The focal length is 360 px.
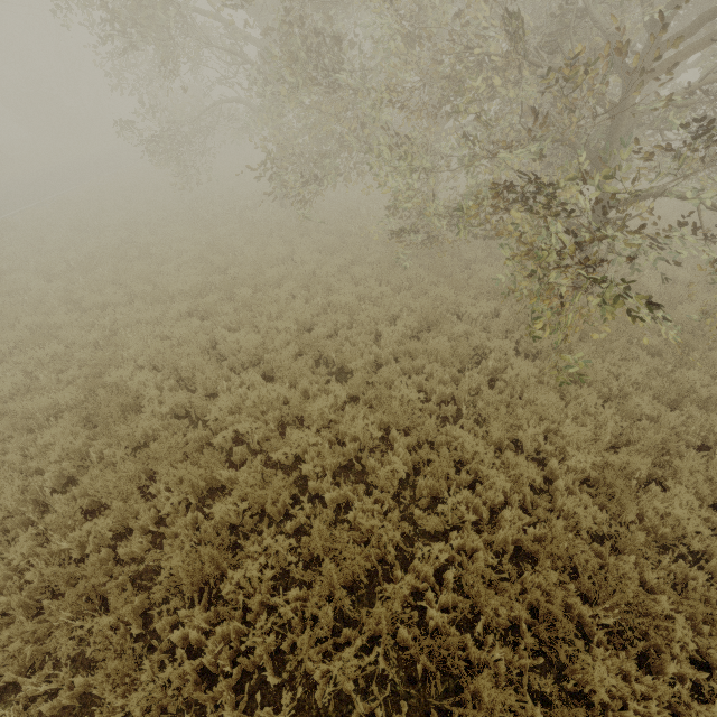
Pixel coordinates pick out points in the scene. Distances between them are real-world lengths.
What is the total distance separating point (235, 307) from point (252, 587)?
23.6ft

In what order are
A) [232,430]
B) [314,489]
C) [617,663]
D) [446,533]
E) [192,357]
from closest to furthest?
[617,663], [446,533], [314,489], [232,430], [192,357]

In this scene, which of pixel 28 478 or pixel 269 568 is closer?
pixel 269 568

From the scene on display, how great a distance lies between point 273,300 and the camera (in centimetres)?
975

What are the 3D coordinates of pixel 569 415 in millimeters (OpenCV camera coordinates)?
(3578, 959, 6074)

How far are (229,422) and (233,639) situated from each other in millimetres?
3446

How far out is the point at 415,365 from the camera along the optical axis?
774cm

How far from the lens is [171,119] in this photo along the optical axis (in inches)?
632

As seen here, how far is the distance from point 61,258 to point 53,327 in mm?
5196

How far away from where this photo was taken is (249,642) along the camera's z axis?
4.03m

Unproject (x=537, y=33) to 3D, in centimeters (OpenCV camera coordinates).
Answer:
(438, -798, 879)

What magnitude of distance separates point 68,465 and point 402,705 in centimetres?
602

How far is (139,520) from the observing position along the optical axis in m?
5.43

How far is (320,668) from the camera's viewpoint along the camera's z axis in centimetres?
394

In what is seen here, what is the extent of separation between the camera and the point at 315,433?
266 inches

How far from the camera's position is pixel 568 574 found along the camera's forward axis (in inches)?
186

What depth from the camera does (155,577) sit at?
4.89 m

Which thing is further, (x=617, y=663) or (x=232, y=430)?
(x=232, y=430)

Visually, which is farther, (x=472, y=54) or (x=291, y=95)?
(x=291, y=95)

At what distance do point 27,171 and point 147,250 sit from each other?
80.6 ft

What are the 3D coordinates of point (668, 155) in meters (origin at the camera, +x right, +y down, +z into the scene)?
(7.63, -5.01, 8.83)

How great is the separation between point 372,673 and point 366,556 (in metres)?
1.20

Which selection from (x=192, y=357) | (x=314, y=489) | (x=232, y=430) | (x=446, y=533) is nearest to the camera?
(x=446, y=533)
